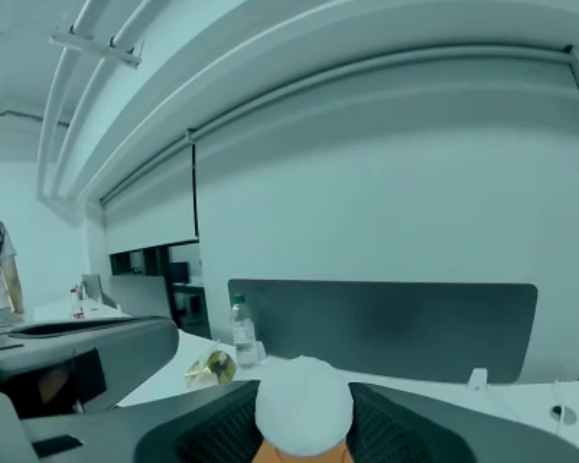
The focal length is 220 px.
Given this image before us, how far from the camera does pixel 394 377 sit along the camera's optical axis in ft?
1.388

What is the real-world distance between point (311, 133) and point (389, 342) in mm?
773

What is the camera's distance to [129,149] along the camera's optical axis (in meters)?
1.310

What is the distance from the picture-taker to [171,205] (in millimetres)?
1368

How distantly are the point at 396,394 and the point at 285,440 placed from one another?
51mm

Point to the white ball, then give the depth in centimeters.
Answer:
(303,408), 7.3 centimeters

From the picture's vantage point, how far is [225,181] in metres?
1.083

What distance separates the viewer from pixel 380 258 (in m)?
0.688

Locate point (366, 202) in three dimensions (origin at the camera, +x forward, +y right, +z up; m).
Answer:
(0.724, 0.256, 0.103)

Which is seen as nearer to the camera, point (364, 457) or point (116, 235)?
point (364, 457)

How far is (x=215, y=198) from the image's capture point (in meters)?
1.121

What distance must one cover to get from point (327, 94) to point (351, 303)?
78.6cm

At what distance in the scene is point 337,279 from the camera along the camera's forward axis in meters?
0.766

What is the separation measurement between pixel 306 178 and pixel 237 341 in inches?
24.58

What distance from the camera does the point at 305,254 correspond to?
83.7 cm

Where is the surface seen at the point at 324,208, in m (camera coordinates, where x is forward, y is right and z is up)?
(0.805, 0.125, 0.086)

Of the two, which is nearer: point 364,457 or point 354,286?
point 364,457

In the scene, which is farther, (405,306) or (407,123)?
(407,123)
